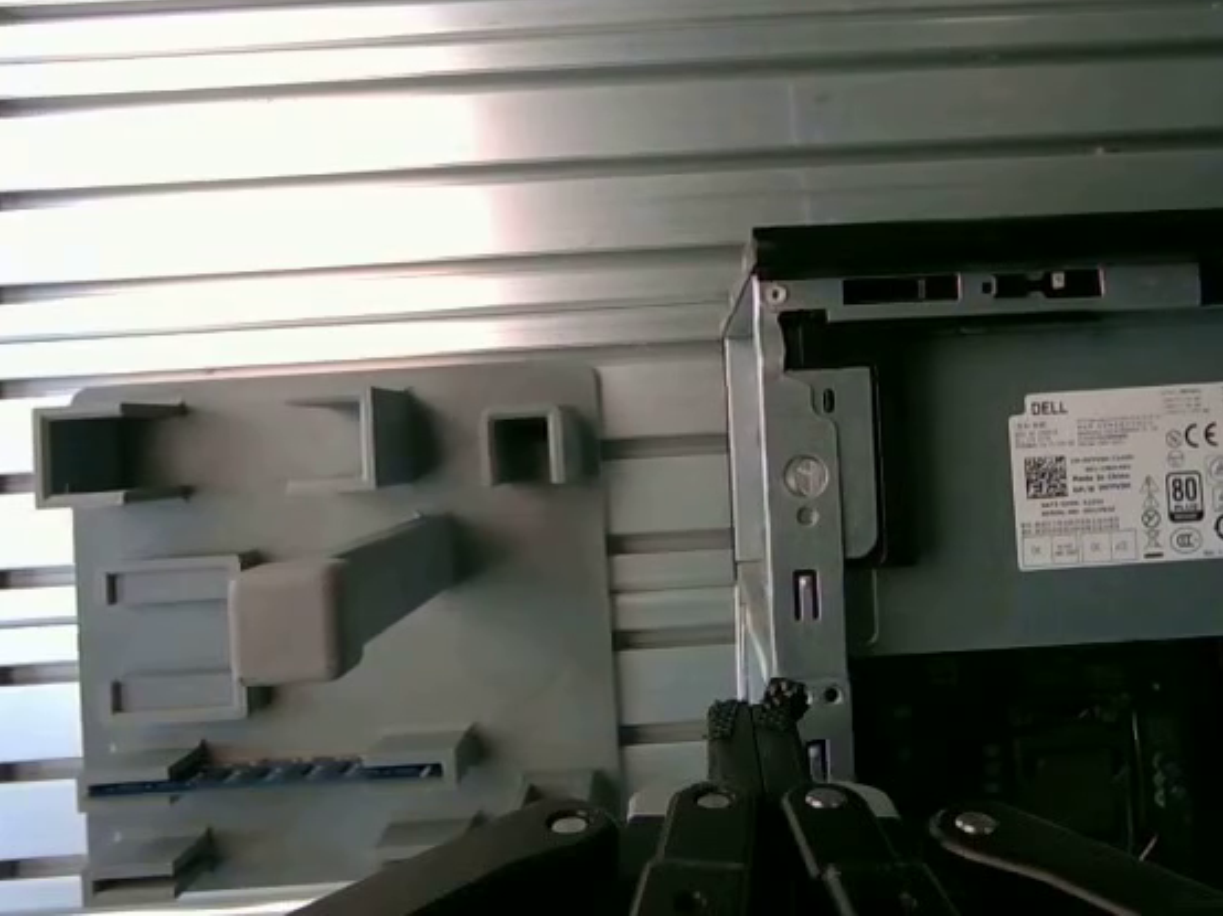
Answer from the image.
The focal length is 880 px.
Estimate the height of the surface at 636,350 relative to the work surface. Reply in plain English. It's 0.000 m up.
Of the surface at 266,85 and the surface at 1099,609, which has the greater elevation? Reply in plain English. The surface at 1099,609 is higher.
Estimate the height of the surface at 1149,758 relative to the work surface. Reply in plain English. It's 0.016 m up.
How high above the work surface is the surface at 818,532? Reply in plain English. It's 0.170 m up.
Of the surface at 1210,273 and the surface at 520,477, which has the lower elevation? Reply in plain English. The surface at 520,477 is lower.
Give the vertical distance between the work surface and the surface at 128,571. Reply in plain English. Its height is 0.019 m.
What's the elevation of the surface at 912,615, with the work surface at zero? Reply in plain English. Its height is 0.157 m.
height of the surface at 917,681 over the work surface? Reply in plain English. It's 0.019 m up.
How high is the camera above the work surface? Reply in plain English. The camera is at 0.367 m.
